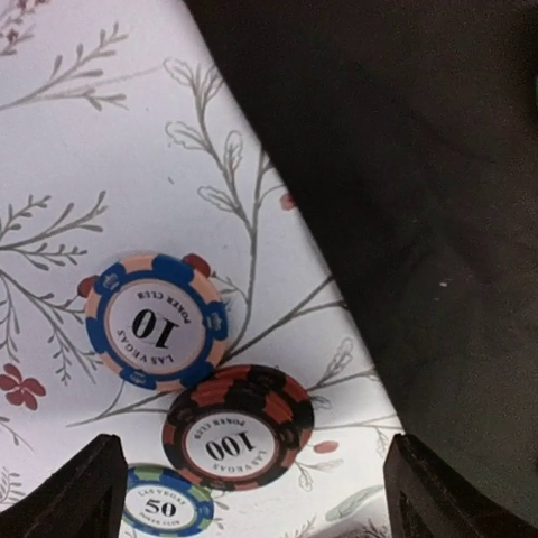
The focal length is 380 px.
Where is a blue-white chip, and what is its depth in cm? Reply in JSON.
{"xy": [157, 319], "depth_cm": 9.9}
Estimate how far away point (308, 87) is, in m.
0.084
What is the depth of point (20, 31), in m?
0.080
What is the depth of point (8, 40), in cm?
8.0
